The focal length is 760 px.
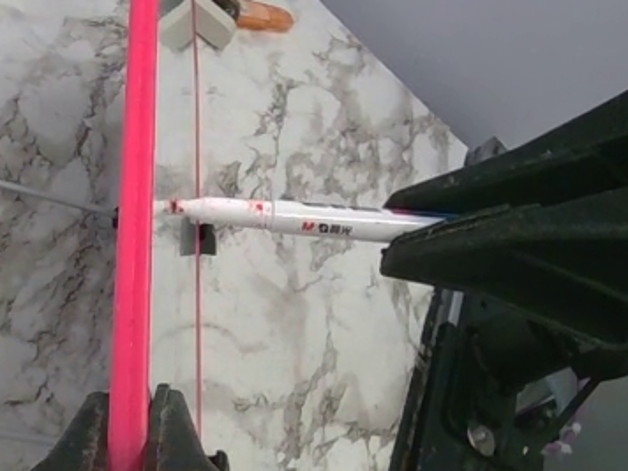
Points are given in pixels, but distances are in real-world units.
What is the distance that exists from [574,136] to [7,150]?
0.34m

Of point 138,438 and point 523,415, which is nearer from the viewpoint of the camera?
point 138,438

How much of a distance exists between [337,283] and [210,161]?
13.6 cm

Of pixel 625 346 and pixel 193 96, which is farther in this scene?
pixel 193 96

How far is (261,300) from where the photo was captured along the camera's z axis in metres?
0.54

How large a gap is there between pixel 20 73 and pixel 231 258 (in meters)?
0.19

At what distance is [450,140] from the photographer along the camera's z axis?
2.822 ft

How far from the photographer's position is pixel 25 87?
1.585 feet

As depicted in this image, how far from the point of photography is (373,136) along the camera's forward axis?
0.75 metres

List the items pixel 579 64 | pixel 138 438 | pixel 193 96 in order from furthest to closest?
pixel 579 64 > pixel 193 96 > pixel 138 438

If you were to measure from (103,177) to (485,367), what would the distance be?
1.176 ft

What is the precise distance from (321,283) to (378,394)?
0.304 ft

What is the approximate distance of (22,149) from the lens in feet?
1.50

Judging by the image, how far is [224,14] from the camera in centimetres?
63.9

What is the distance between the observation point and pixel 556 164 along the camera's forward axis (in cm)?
23.2

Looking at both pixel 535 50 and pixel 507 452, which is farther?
pixel 535 50

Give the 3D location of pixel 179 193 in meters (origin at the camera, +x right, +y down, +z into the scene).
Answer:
(-0.095, -0.029, 0.529)

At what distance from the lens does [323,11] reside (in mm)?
810

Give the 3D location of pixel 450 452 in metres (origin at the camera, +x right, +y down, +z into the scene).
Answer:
(0.100, 0.163, 0.585)

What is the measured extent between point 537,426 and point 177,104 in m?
0.40

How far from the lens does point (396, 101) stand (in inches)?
32.31

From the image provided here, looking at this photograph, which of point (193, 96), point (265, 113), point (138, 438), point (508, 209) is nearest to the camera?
point (138, 438)

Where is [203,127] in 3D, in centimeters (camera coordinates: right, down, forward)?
(-8.6, -8.1, 58.7)
